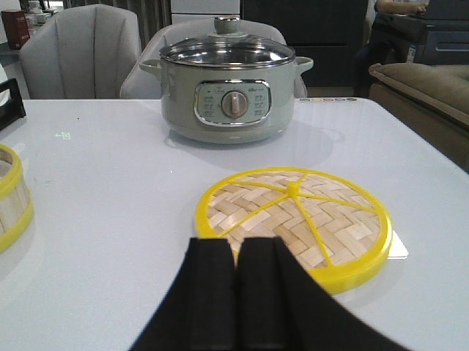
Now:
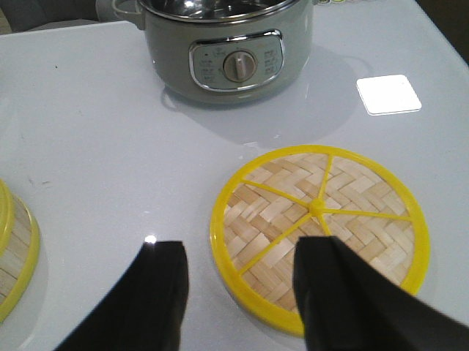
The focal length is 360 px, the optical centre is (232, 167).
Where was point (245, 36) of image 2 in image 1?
[241, 80]
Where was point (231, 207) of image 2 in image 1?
[217, 196]
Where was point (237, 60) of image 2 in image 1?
[233, 98]
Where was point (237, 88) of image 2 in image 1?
[231, 124]
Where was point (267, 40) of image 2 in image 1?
[258, 86]
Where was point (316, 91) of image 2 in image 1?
[297, 144]
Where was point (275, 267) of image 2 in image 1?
[252, 230]
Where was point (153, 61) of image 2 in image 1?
[163, 109]
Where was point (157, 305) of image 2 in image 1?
on the gripper
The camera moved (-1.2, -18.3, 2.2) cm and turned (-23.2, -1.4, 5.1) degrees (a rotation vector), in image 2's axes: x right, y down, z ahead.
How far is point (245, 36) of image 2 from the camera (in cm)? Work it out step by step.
Same point in image 1: (241, 80)
Lens distortion: small
Without the rotation = (241, 80) rotated by (23.2, 1.4, -5.1) degrees = (236, -103)
Parallax in y = -103 - 36 = -139 px
Pixels from centre = -103 - 167 = -270 px
Depth = (focal length * move down - pixels from centre * move ahead) / parallax = (360 * (-18.3) - (-270) * 2.2) / (-139) = (-6588 - (-594)) / (-139) = -5994 / (-139) = 43.1 cm
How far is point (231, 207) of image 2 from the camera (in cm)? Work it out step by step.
Same point in image 1: (217, 196)
Lens distortion: small
Without the rotation = (217, 196) rotated by (23.2, 1.4, -5.1) degrees = (221, 47)
Parallax in y = 47 - 207 = -160 px
Pixels from centre = 47 - 167 = -120 px
Depth = (focal length * move down - pixels from centre * move ahead) / parallax = (360 * (-18.3) - (-120) * 2.2) / (-160) = (-6588 - (-264)) / (-160) = -6324 / (-160) = 39.5 cm
